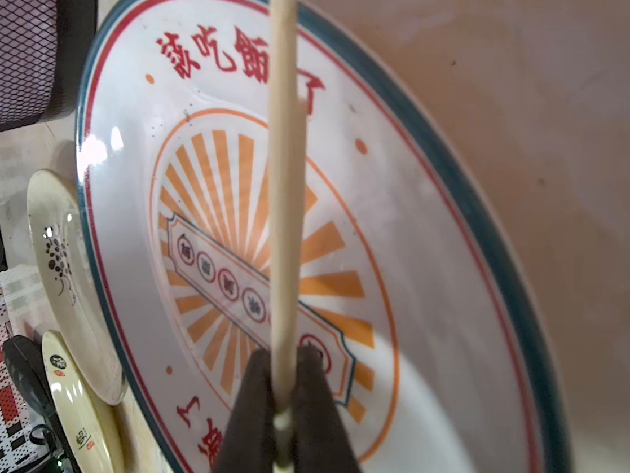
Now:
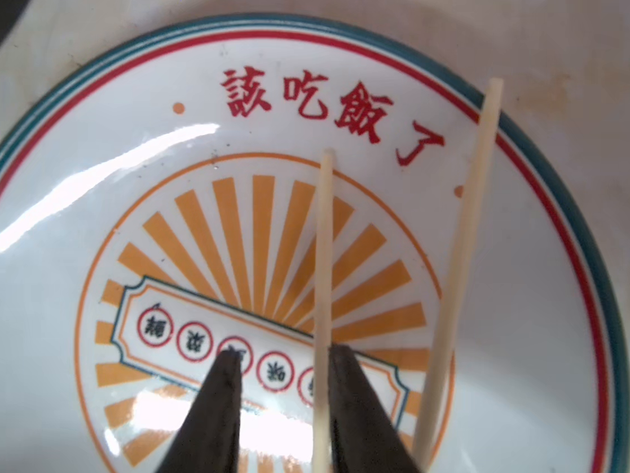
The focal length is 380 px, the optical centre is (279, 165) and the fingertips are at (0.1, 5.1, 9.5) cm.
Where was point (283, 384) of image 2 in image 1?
[260, 317]
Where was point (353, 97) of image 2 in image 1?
[241, 44]
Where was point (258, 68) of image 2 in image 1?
[171, 32]
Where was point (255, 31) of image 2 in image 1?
out of view
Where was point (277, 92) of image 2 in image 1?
[195, 50]
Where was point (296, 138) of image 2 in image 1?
[226, 91]
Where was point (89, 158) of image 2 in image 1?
[123, 127]
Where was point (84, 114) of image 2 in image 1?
[104, 95]
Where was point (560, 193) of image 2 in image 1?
[437, 150]
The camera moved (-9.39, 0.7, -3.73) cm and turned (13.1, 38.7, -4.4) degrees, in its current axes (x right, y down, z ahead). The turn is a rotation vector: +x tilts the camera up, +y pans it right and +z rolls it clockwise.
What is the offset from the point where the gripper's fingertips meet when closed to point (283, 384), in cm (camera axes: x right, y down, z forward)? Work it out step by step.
In image 1: (260, 317)
Lens distortion: small
Corrected for the turn = (260, 317) rotated by (-13.1, -38.7, 4.4) degrees = (-121, 505)
Shift in x = -121 − 283 = -404 px
Pixels from centre = -121 − 279 = -400 px
Depth = (focal length × move right − pixels from centre × move ahead) ÷ shift = (380 × (-9.39) − (-400) × (-3.73)) ÷ (-404) = (-3568.2 − 1492) ÷ (-404) = -5060.2 ÷ (-404) = 12.5 cm
Right of the camera ≈ 0.1 cm
Down from the camera ≈ 6.7 cm
Offset = (right, down, depth) − fingertips = (0.1, 6.7, 12.5) − (0.1, 5.1, 9.5) = (0.0, 1.6, 3.0) cm
Between the fingers? no
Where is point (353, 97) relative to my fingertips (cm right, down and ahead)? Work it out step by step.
In image 1: (241, 44)
Lens distortion: small
Corrected for the turn = (241, 44) rotated by (-13.1, -38.7, 4.4) degrees = (-70, 96)
Shift in x = -70 − 353 = -423 px
Pixels from centre = -70 − 279 = -349 px
Depth = (focal length × move right − pixels from centre × move ahead) ÷ shift = (380 × (-9.39) − (-349) × (-3.73)) ÷ (-423) = (-3568.2 − 1301.77) ÷ (-423) = -4869.97 ÷ (-423) = 11.5 cm
Right of the camera ≈ 2.2 cm
Down from the camera ≈ -1.9 cm
Offset = (right, down, depth) − fingertips = (2.2, -1.9, 11.5) − (0.1, 5.1, 9.5) = (2.1, -7.0, 2.0) cm
Between the fingers? no
